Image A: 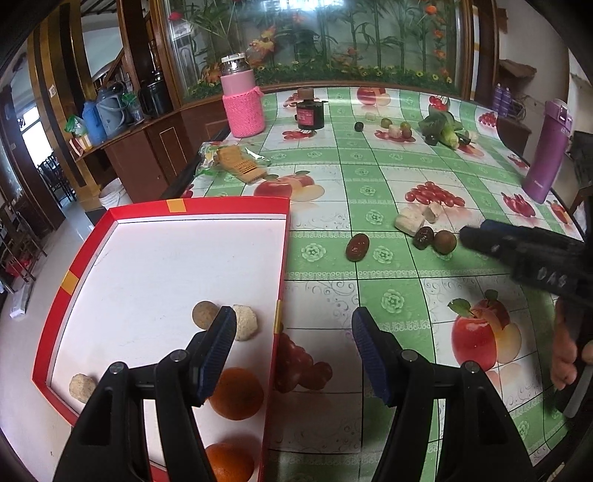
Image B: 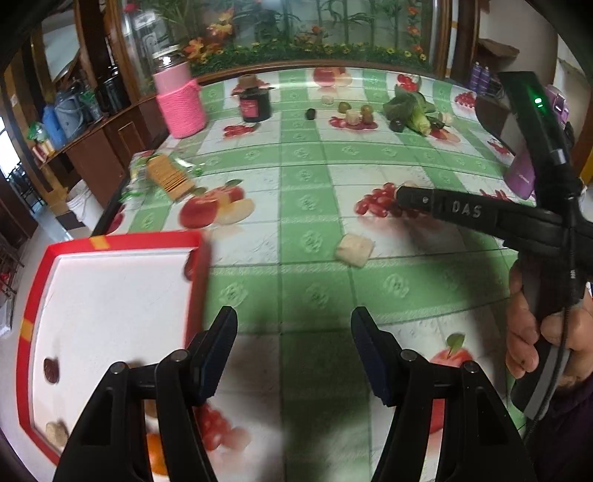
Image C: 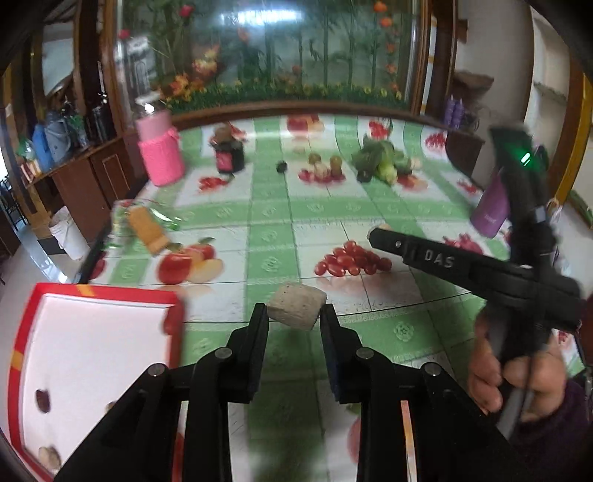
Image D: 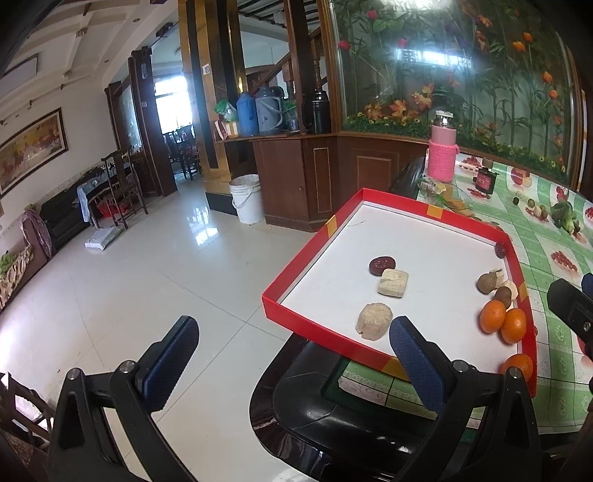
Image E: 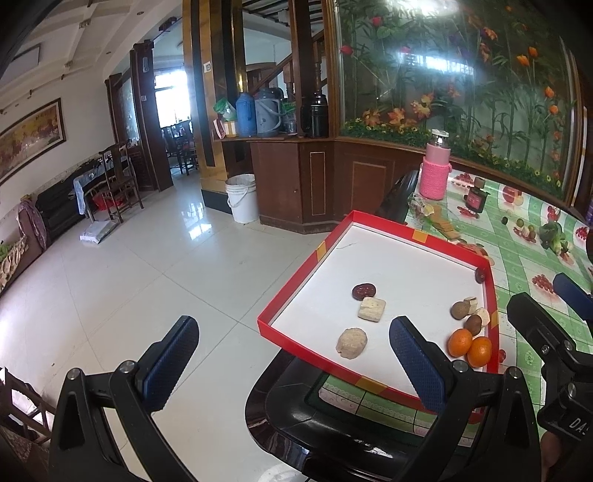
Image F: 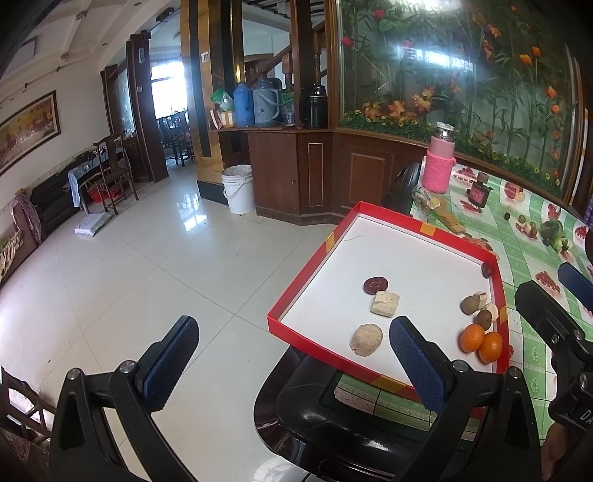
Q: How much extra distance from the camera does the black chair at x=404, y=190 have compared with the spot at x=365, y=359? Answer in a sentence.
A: From the viewpoint, the black chair at x=404, y=190 is farther than the spot at x=365, y=359 by approximately 30.7 centimeters.
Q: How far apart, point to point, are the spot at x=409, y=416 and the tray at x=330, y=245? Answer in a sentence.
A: The straight-line distance between the spot at x=409, y=416 and the tray at x=330, y=245 is 22.1 centimeters.
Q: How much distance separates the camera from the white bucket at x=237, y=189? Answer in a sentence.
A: In camera coordinates, the white bucket at x=237, y=189 has a depth of 180.6 centimeters.
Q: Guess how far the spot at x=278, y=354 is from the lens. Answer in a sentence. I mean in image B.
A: The distance between the lens and the spot at x=278, y=354 is 14.8 centimeters.
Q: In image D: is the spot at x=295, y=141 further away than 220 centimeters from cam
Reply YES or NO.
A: NO.
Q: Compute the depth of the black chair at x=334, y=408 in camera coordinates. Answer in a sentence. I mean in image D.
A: In camera coordinates, the black chair at x=334, y=408 has a depth of 13.2 centimeters.
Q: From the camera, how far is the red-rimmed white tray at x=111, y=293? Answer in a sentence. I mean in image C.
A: The camera depth at the red-rimmed white tray at x=111, y=293 is 18.5 centimeters.
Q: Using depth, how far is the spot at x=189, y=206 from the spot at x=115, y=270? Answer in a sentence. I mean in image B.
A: The distance from the spot at x=189, y=206 to the spot at x=115, y=270 is 11.3 centimeters.
